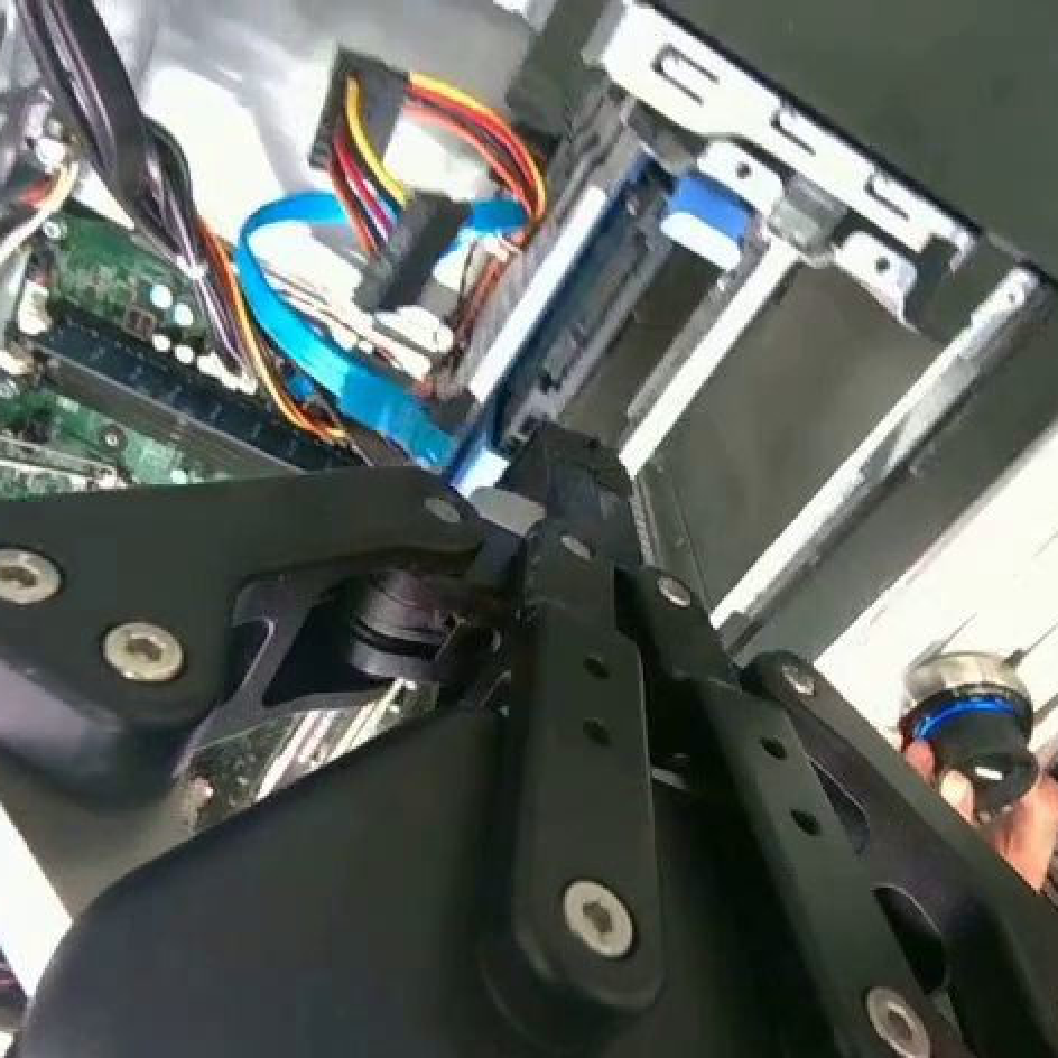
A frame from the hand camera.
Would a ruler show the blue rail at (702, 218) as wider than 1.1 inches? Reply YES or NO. NO
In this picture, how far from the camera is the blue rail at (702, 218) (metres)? approximately 0.174 metres
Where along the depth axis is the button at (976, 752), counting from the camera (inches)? approximately 16.3 inches
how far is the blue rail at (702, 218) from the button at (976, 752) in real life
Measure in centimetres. approximately 34.3 centimetres
